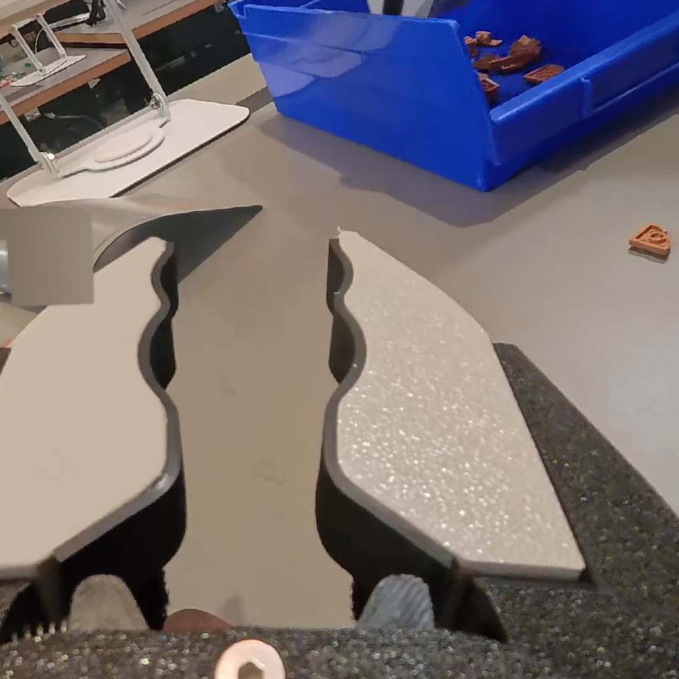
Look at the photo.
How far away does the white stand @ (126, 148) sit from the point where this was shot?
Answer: 0.517 m
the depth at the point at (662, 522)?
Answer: 0.075 m
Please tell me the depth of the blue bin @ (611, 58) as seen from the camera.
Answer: 0.321 m
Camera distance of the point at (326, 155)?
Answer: 0.432 m
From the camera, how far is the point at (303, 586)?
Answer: 0.198 m
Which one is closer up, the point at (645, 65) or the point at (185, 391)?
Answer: the point at (185, 391)
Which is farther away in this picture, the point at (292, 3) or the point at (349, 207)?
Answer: the point at (292, 3)
